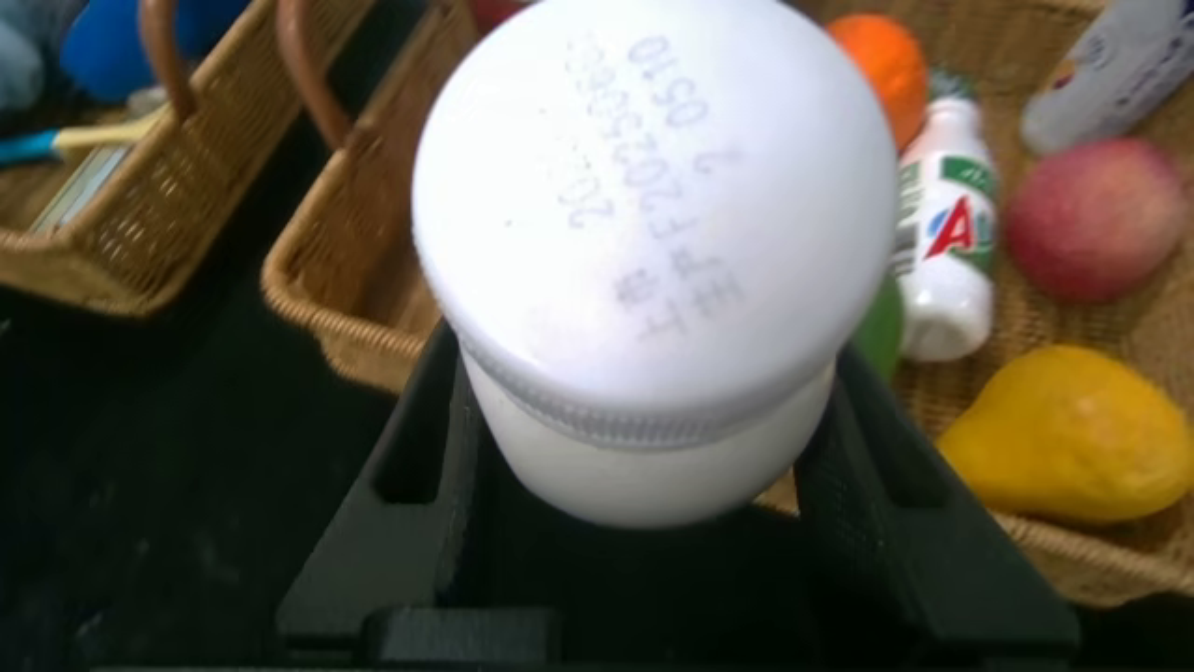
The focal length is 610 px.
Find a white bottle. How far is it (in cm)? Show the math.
Position in the image: (1125, 66)
Edge pixels: (1078, 42), (1148, 112)
Size in pixels = sqrt((1148 - 1078)^2 + (112 - 42)^2) = 99 px
Real size: about 4.9 cm
Depth = focal length * real size / size in pixels = 610 * 4.9 / 99 = 30.2 cm
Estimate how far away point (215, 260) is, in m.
0.344
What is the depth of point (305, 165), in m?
0.374
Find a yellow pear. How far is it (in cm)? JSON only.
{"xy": [1068, 448], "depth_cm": 22.9}
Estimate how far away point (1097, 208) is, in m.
0.266
